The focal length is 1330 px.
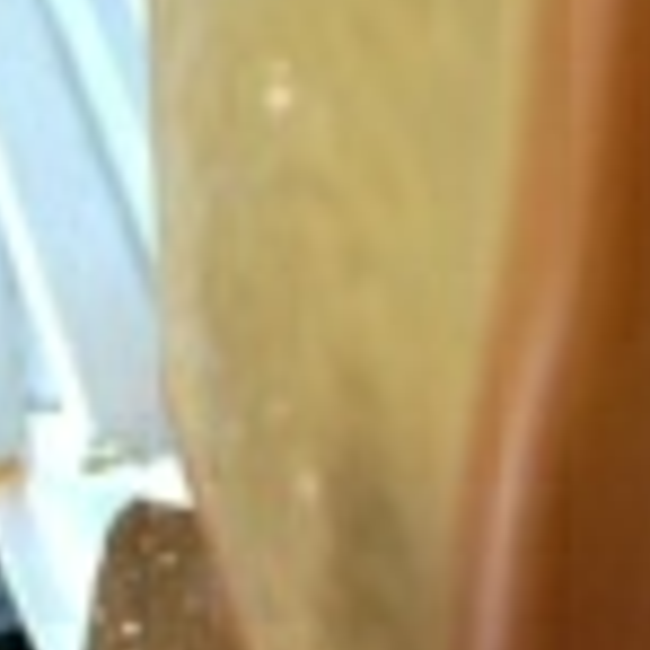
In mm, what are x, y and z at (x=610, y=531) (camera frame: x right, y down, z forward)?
(10, 7, 47)

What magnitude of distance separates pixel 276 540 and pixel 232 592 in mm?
16

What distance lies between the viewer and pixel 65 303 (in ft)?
0.45

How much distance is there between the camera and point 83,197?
0.14 meters

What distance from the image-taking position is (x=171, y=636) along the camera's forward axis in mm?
167

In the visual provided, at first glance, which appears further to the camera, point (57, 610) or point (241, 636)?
point (57, 610)

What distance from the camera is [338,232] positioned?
63 millimetres

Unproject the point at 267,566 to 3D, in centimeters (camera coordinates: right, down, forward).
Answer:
(-0.4, 1.5, 8.5)

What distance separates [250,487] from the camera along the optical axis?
88 mm

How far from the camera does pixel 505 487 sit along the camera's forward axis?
4.7 cm

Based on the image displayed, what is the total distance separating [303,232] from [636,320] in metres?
0.03

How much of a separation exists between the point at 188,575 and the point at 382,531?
102 mm

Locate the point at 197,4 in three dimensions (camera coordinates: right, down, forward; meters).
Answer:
(-0.008, -0.021, 0.090)

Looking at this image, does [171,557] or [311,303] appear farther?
[171,557]

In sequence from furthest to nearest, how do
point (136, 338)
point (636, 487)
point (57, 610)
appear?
point (57, 610), point (136, 338), point (636, 487)

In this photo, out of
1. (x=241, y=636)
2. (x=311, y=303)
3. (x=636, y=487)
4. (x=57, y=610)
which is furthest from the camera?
(x=57, y=610)

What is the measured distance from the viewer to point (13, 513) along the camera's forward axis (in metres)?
0.26

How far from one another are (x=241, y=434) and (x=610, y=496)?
0.04 metres

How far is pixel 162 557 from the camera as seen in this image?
0.17 meters

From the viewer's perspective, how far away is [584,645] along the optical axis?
49 millimetres
